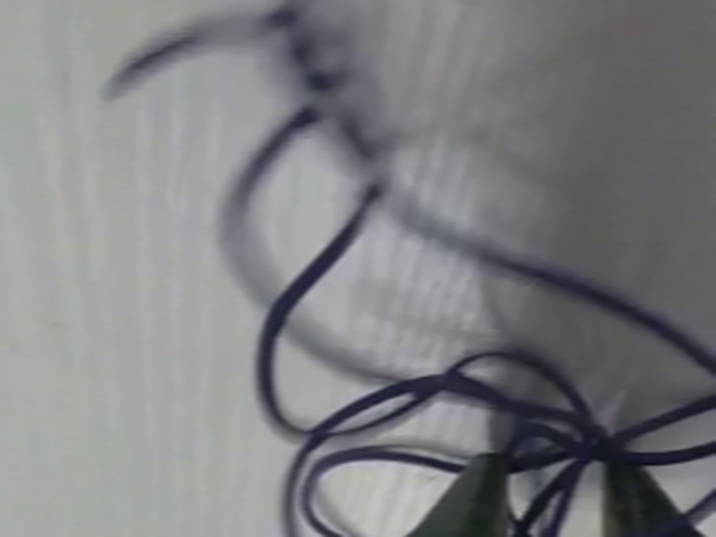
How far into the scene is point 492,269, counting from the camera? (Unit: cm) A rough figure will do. Approximately 13 cm
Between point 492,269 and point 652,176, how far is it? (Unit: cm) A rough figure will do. Approximately 3 cm
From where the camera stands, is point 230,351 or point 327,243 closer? Point 327,243
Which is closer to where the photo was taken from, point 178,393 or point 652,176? Point 652,176
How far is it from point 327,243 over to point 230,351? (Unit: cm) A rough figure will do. Approximately 3 cm
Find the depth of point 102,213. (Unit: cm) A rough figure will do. Approximately 14 cm
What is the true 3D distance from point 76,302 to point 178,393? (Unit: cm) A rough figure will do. Approximately 2 cm
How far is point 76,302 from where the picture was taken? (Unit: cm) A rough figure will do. Approximately 16 cm
